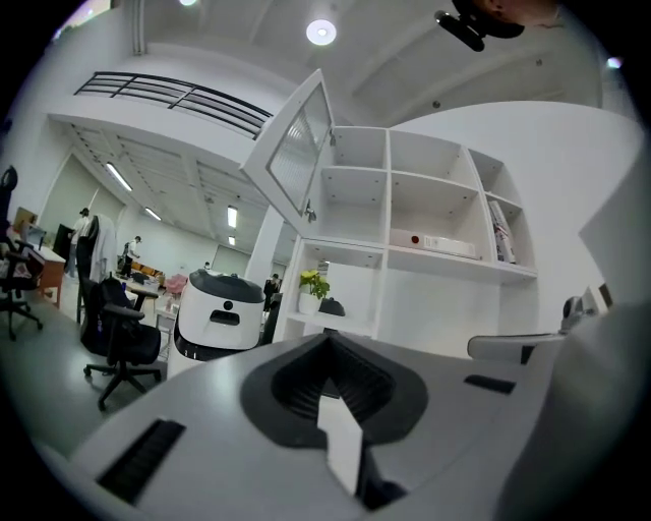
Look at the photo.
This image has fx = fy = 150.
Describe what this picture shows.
A fisheye view of a bright indoor workspace shows a white shelving unit with an open glass door, a potted plant, a white and black machine, office chairs and a few people in the background.
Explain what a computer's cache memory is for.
It keeps frequently used data close to the processor so that it can be reached faster.
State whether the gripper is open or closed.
It's hard to tell from this view, because the gripper's jaws can't be made out clearly.
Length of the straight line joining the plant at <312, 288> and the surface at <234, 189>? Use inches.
113.9 in
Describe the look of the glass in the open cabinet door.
The glass looks textured and translucent rather than clear.
